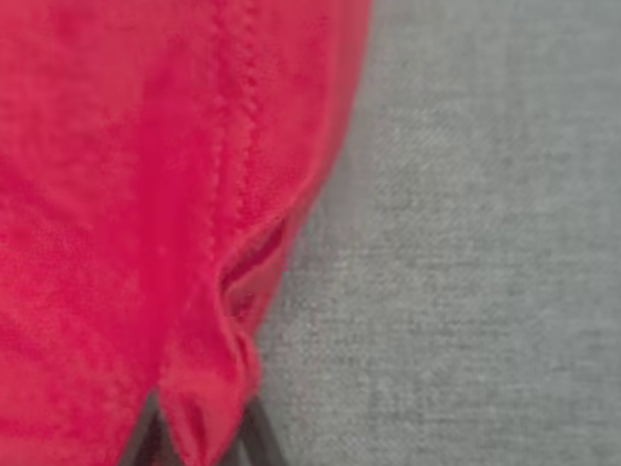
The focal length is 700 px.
the spot at pixel <445, 150> observed depth = 12.5 centimeters
3D dist the spot at pixel <446, 463> to the spot at pixel <410, 79> = 6.5 centimeters
the spot at pixel <410, 79> camera range = 12.9 centimeters
depth at the spot at pixel <7, 198> = 12.0 centimeters
3D dist the spot at pixel <363, 126> to the spot at pixel <7, 198> = 6.3 centimeters
measured distance the spot at pixel <445, 150> to the spot at pixel <61, 315> = 6.9 centimeters
the spot at pixel <446, 463> camera range = 10.6 centimeters
